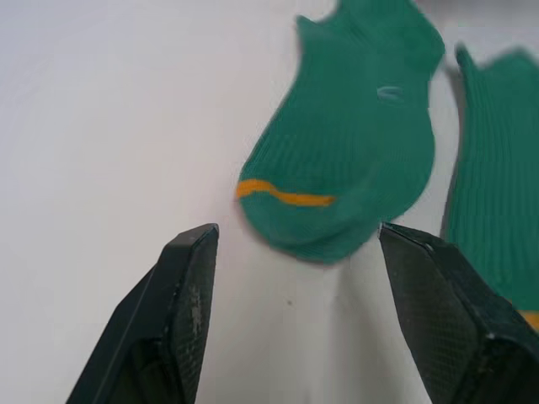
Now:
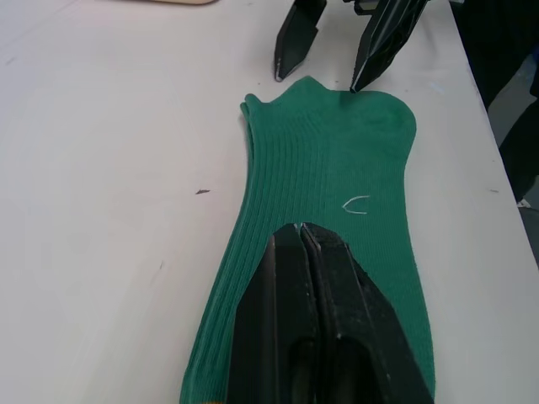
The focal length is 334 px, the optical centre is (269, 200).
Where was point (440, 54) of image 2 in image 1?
out of view
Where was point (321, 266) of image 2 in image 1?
on the gripper
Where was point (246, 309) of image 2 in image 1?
on the gripper
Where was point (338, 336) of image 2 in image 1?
on the gripper
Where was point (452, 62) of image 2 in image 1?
out of view
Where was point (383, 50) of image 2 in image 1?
out of view
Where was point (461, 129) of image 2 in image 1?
out of view
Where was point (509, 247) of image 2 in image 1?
out of view
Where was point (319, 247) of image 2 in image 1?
on the gripper
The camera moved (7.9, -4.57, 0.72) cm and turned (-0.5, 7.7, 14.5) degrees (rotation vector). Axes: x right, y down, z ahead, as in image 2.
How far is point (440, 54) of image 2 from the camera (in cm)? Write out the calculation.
Match in image 1: out of view, so can't triangulate
Depth by eye ~ 27.0 cm
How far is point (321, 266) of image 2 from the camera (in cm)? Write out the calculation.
Match in image 1: it moves with the camera, so can't triangulate
Depth by eye ~ 6.8 cm
